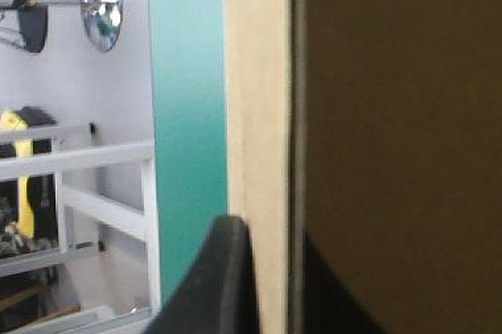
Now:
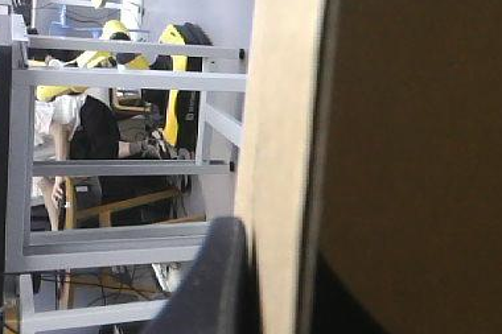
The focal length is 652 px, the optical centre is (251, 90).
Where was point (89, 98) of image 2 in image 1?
out of view
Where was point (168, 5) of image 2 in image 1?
[0, 92]
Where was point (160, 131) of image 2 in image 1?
[14, 225]
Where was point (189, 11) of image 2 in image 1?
[25, 94]
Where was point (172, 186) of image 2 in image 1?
[36, 282]
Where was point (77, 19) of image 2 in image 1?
out of view
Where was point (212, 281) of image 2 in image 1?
on the gripper
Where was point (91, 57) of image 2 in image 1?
out of view
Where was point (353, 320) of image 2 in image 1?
on the gripper
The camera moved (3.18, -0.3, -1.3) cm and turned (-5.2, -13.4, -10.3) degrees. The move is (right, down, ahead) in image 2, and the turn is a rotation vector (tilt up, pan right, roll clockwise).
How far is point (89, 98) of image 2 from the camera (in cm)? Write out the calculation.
Same point in image 1: out of view, so can't triangulate
Estimated depth ~ 436.3 cm
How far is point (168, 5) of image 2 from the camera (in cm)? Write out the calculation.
Same point in image 1: (0, 92)
Lens distortion: small
Without the rotation = (0, 92) rotated by (5.2, 13.4, 10.3) degrees = (170, 5)
Disparity in x = 170 - 168 = 2 px, too small to triangulate
Estimated depth ~ 457.5 cm
